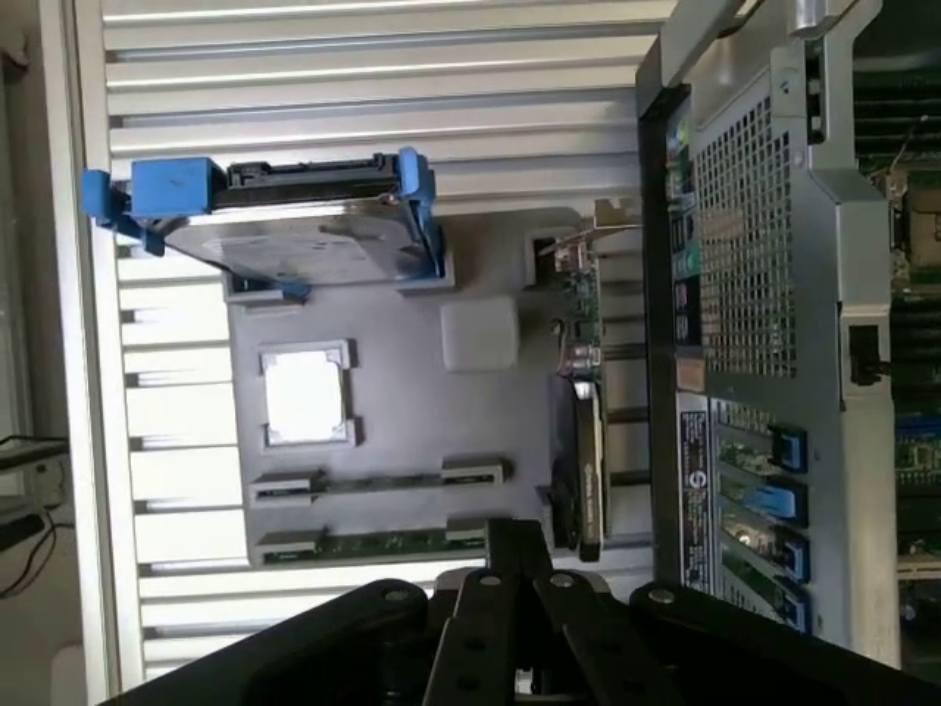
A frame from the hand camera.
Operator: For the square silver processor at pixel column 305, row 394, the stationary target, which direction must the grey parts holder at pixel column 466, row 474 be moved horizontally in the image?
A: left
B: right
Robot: A
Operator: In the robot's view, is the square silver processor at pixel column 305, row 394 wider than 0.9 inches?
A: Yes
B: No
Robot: A
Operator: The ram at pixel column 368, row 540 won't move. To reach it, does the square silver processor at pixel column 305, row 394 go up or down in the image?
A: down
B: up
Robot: A
